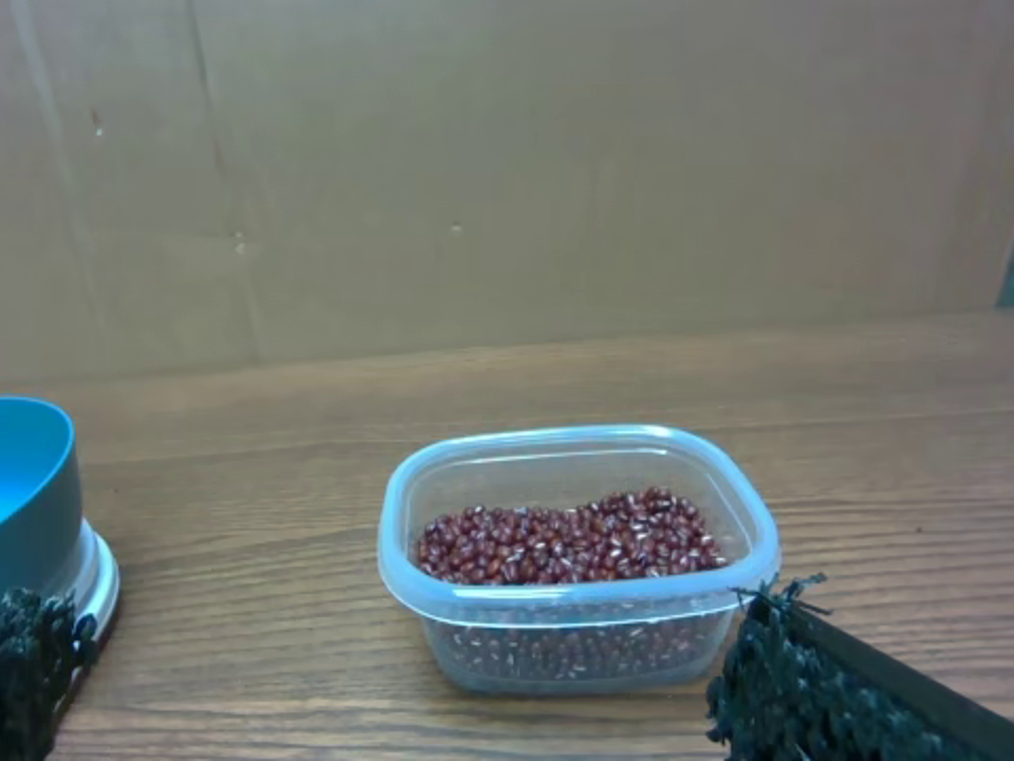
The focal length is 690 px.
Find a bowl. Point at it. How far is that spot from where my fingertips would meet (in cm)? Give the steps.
Where the fingertips would meet: at (407, 629), depth ~ 9.5 cm
Bowl: at (586, 637), depth ~ 25.9 cm
Ahead = object depth - fingertip depth = 25.9 - 9.5 = 16.4 cm
Right of the fingertips ~ 6.7 cm
Down from the fingertips ~ 6.3 cm
Straight-line distance = sqrt(ahead**2 + right**2 + down**2) = sqrt(16.4**2 + 6.7**2 + 6.3**2) = 18.8 cm
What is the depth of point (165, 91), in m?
0.548
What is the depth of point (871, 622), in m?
0.306
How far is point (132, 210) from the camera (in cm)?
59.0
